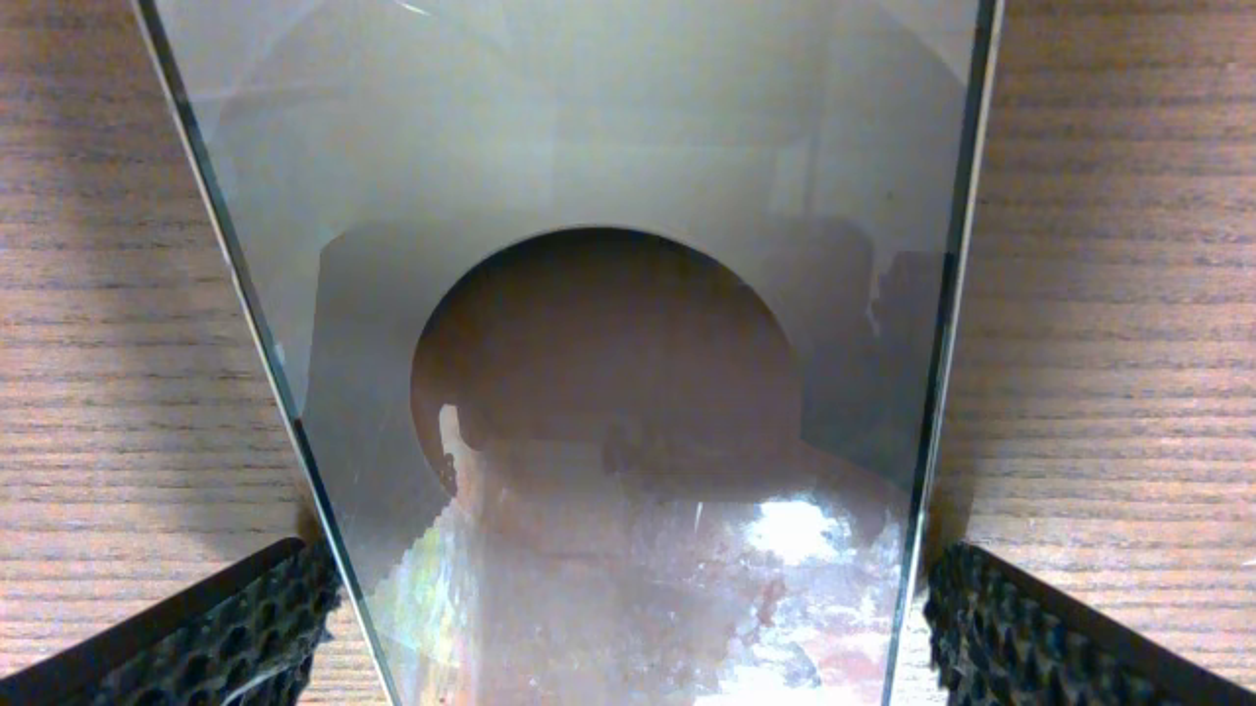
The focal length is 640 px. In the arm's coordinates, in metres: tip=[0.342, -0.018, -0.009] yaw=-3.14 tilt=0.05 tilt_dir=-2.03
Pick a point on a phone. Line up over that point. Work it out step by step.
Phone: pixel (611, 373)
Where the gripper would land: (626, 579)
Error right in the image ≈ -0.002 m
Error up in the image ≈ 0.038 m
Image right, in the arm's axes = (cos(yaw), sin(yaw)) = (cos(-3.14), sin(-3.14)) = (-1.000, -0.002)
Image up, in the arm's axes = (-sin(yaw), cos(yaw)) = (0.002, -1.000)
Move = error right * image right + error up * image up = -0.002 * (-1.000, -0.002) + 0.038 * (0.002, -1.000) = (0.002, -0.038) m
Goal = tip + move = (0.342, -0.018) + (0.002, -0.038) = (0.344, -0.056) m
Length of the move = sqrt(0.002^2 + (-0.038)^2) = 0.038 m
Lined up before moving (within 0.02 m)? 0.038 >= 0.02, so no
